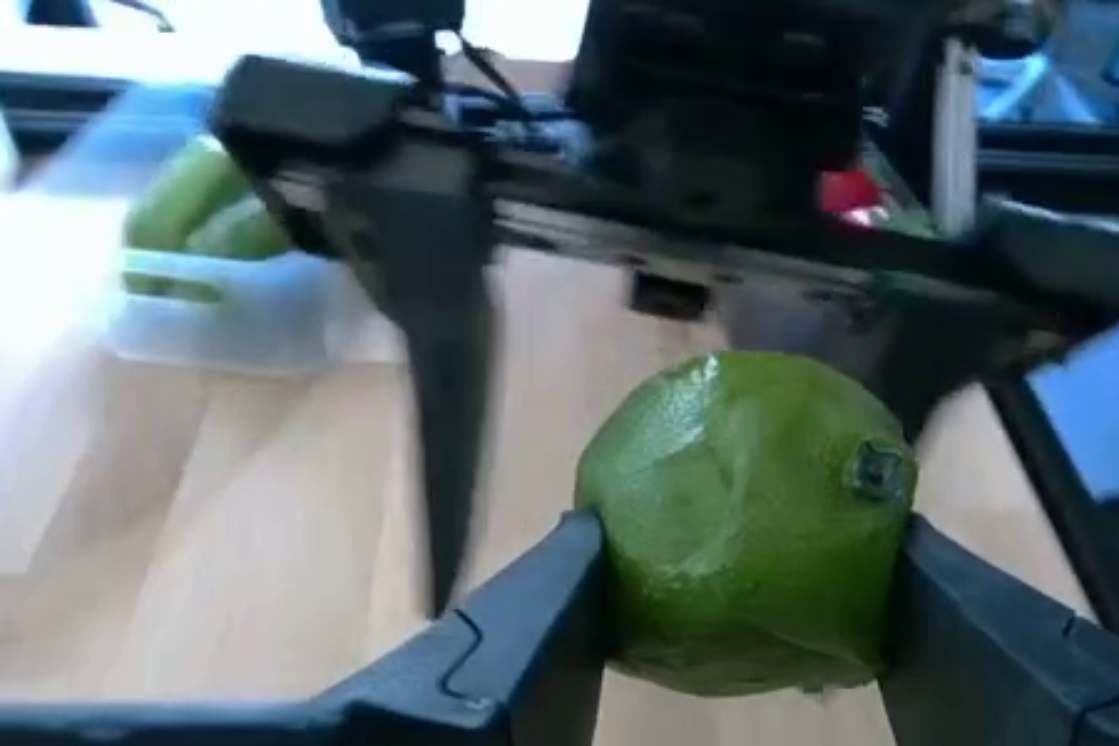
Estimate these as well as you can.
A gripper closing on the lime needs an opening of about 3.6 cm.
